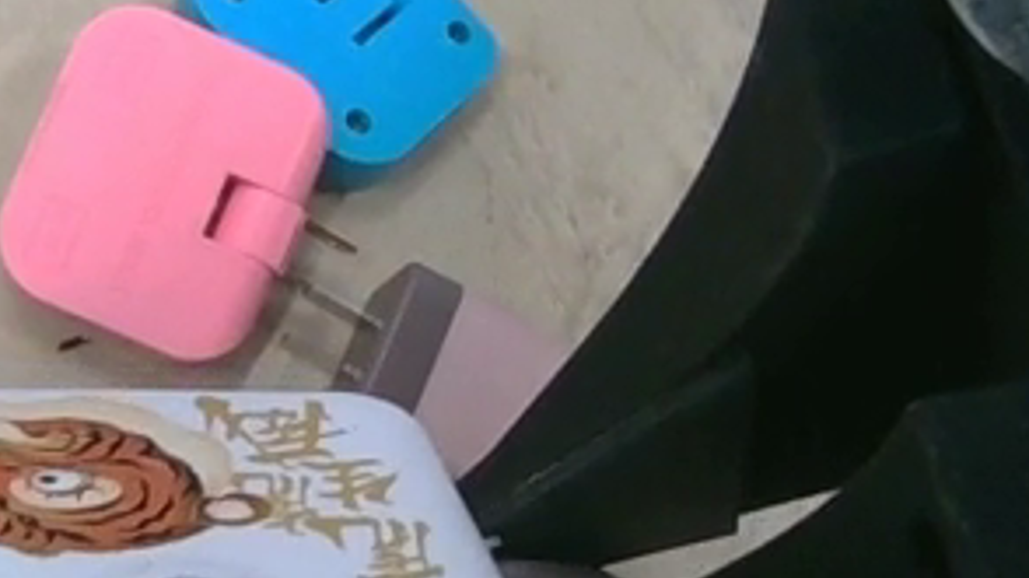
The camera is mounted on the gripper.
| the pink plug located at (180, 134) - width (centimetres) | 5.7 |
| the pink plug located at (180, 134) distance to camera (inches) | 12.1 |
